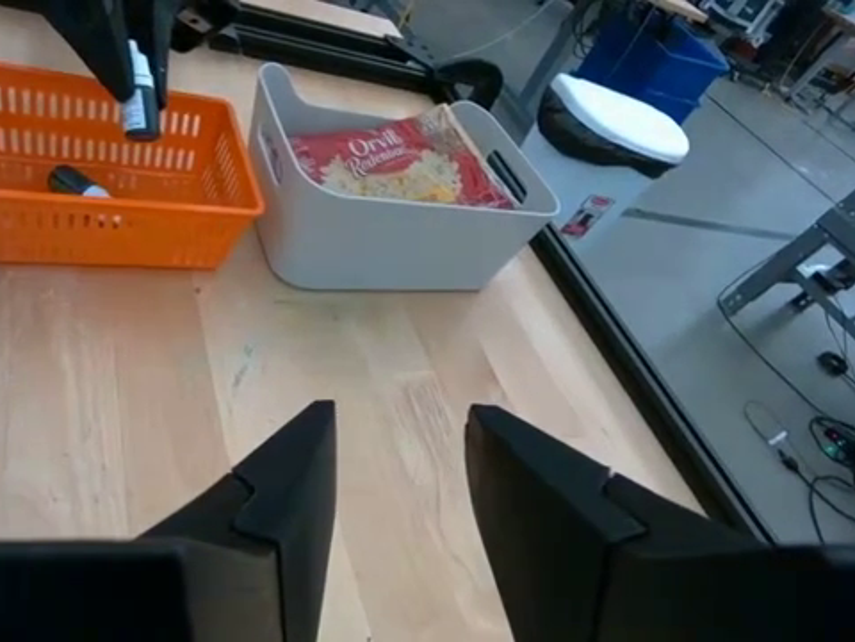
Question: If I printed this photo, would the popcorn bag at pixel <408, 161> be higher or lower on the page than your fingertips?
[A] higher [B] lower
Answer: [A] higher

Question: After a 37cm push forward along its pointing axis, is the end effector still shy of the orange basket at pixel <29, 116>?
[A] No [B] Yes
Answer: [A] No

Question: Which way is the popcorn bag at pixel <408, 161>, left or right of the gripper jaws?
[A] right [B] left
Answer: [A] right

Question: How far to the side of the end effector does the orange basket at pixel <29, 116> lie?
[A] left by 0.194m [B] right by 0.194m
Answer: [A] left by 0.194m

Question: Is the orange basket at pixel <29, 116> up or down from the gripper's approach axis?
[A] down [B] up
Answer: [B] up

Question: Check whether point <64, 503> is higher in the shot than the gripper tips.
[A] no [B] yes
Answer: [A] no

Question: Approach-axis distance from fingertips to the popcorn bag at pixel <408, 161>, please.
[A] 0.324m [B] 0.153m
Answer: [A] 0.324m

